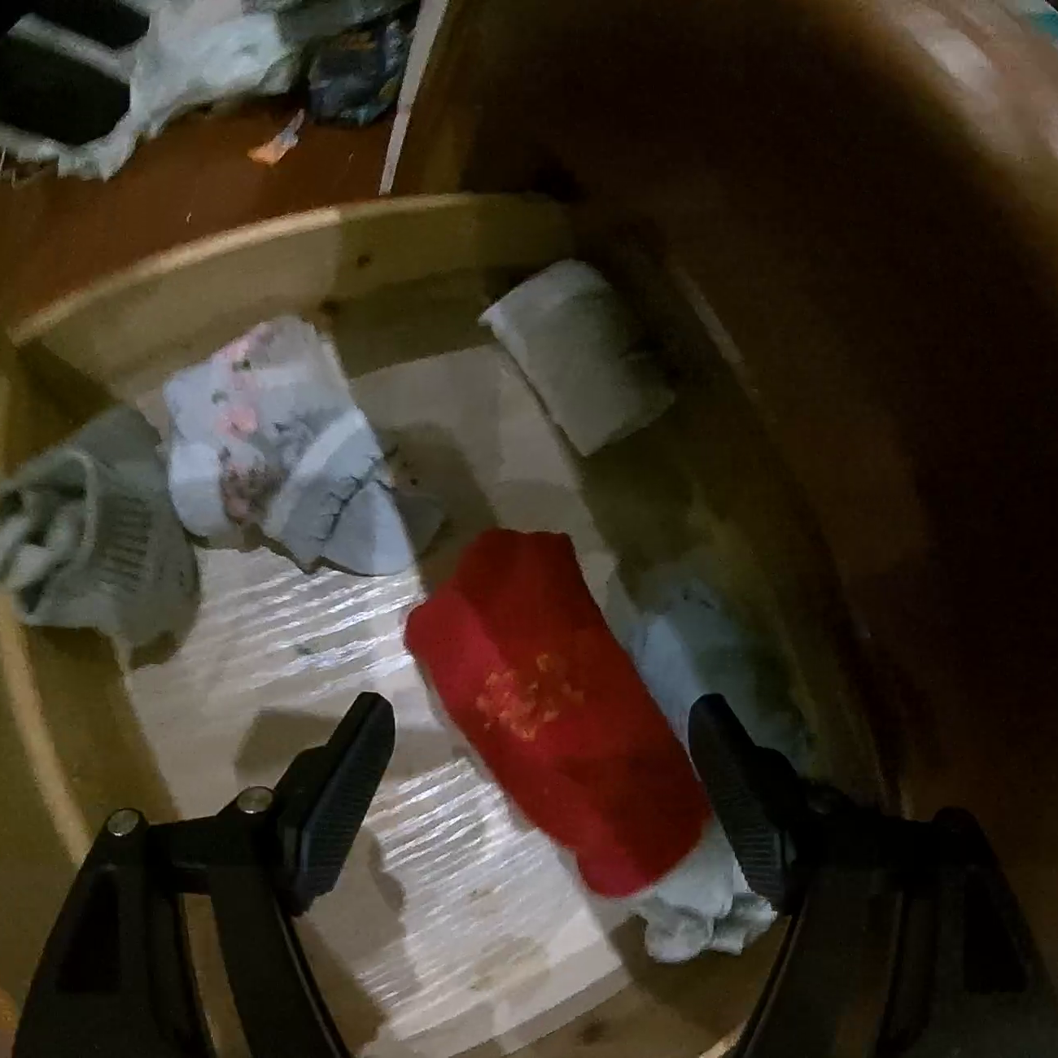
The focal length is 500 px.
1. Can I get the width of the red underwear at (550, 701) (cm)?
6.7 cm
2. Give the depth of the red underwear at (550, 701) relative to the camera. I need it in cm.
17.0 cm
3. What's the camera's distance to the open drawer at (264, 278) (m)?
0.155 m
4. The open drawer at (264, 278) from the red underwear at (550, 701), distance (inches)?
7.9 in
